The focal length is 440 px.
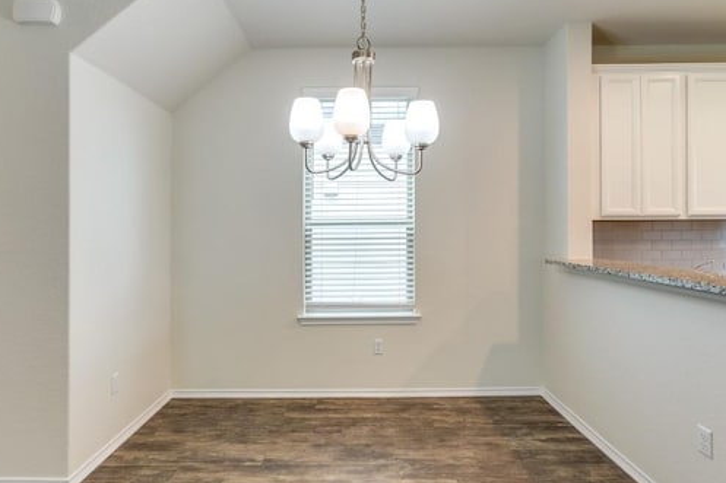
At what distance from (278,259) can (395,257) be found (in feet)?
3.05

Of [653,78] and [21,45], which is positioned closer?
[21,45]

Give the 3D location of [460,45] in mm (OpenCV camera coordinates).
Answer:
(764, -1533, 3409)

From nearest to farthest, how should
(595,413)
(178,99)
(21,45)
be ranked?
(21,45)
(595,413)
(178,99)

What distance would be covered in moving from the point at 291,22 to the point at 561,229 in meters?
2.41

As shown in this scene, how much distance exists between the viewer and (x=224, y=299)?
11.4 feet

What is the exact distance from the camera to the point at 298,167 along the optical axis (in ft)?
11.3

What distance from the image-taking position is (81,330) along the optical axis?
2.34 meters

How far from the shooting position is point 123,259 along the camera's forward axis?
2763 millimetres

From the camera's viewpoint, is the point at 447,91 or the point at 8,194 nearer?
the point at 8,194

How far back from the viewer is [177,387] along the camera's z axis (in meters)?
3.47

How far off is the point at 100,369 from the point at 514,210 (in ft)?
9.96

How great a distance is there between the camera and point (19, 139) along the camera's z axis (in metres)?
2.21

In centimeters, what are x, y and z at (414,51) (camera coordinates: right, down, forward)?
(40, -150, 343)

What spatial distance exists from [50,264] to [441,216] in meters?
2.58

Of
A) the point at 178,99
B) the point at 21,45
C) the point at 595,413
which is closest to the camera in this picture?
the point at 21,45

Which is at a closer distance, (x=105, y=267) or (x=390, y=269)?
(x=105, y=267)

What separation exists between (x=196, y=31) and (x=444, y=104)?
6.13ft

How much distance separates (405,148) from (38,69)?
75.9 inches

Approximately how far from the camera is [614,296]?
2.57 m

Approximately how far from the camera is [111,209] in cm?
263

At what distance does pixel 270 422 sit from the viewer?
10.0 feet

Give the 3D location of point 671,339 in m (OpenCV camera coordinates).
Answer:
(1.45, 0.46, 2.13)
